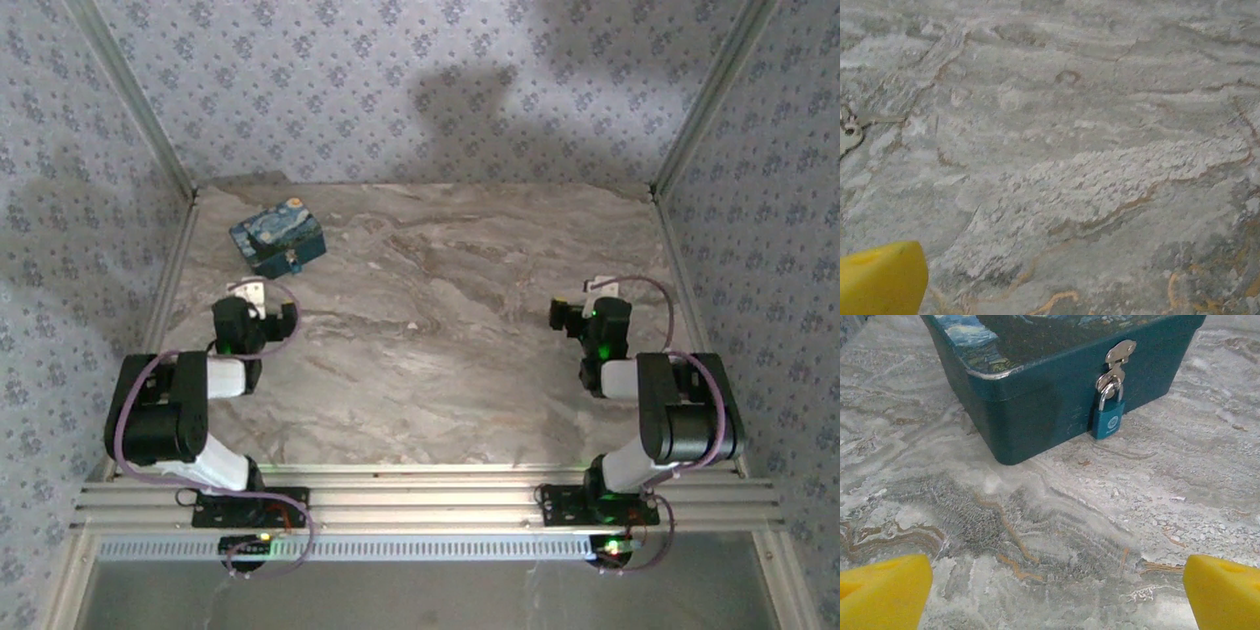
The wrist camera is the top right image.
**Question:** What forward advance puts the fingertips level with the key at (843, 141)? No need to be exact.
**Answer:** It's 9 centimetres.

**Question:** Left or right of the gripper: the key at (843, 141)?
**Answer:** Left.

